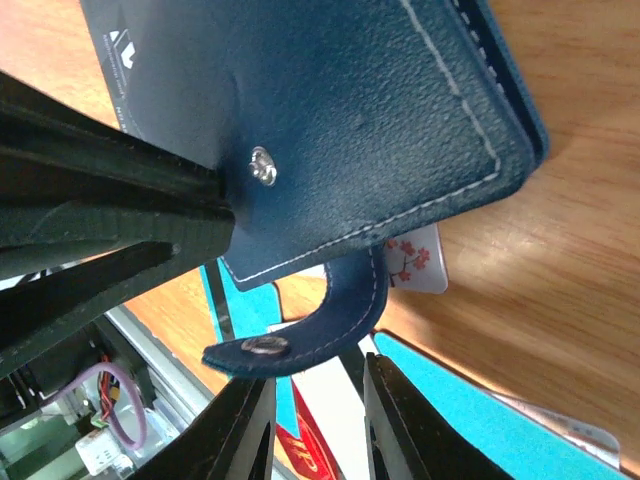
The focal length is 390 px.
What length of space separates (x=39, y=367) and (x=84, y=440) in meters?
0.531

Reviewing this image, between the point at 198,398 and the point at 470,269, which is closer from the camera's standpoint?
the point at 470,269

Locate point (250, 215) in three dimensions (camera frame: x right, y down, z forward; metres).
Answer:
(-0.017, -0.006, 0.102)

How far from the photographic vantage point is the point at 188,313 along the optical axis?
0.701 feet

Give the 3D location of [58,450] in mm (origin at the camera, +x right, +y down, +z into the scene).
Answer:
(-2223, 1833, 3342)

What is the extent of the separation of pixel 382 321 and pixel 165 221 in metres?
0.062

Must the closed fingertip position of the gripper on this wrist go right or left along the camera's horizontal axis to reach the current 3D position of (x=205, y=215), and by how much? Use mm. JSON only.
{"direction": "left", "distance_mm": 27}

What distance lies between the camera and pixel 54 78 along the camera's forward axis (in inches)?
8.48

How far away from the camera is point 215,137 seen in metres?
0.098

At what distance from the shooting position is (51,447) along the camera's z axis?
337.3cm

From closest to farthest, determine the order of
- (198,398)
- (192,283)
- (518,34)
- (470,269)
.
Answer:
(518,34)
(470,269)
(192,283)
(198,398)

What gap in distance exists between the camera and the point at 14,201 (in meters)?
0.062

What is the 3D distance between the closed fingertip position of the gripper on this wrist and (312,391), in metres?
0.059

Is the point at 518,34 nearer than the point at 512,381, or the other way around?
the point at 518,34

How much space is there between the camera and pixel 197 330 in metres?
0.214

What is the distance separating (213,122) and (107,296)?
4.8 centimetres

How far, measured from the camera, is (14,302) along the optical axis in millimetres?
88

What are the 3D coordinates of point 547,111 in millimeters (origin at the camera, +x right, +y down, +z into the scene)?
(37, -20, 62)

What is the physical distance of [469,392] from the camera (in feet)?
0.316

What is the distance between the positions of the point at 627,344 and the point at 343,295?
0.192 ft

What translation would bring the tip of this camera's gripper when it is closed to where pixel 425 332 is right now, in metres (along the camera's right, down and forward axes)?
(0.027, -0.010, 0.004)

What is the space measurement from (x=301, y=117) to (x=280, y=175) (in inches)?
0.62

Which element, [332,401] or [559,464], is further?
[332,401]

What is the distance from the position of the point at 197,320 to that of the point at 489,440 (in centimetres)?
15.3

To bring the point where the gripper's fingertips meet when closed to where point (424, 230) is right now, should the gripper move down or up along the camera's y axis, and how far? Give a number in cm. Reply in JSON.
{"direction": "up", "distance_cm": 3.5}

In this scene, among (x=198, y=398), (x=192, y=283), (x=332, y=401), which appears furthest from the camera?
(x=198, y=398)

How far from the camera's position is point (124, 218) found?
7.7cm
